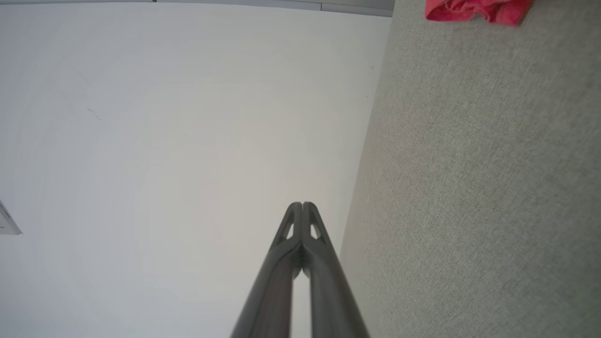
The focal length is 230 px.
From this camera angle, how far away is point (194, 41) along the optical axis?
0.529 metres

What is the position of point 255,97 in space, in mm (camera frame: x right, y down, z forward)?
(-116, -223, 579)

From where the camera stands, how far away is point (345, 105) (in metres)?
0.591

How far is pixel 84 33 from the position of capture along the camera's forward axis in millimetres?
509

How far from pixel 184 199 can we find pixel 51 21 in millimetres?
512

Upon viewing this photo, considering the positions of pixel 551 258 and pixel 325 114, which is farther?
pixel 325 114

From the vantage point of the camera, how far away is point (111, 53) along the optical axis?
531 millimetres

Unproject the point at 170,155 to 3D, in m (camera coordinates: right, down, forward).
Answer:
(-0.357, -0.085, 0.629)

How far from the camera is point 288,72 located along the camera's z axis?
1.830ft

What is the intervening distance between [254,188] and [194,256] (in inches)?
11.86

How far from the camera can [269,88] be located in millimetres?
572

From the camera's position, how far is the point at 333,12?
51.8 cm

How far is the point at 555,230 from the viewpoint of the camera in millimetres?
107

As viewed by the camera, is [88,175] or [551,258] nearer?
[551,258]

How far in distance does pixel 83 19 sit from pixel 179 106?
10.67 inches

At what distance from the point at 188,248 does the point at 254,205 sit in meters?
0.258

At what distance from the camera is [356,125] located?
612 millimetres

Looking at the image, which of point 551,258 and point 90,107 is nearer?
point 551,258

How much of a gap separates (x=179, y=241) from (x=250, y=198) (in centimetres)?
26.8

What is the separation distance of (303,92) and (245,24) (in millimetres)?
196

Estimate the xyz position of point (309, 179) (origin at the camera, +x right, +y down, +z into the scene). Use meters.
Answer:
(0.023, -0.020, 0.672)
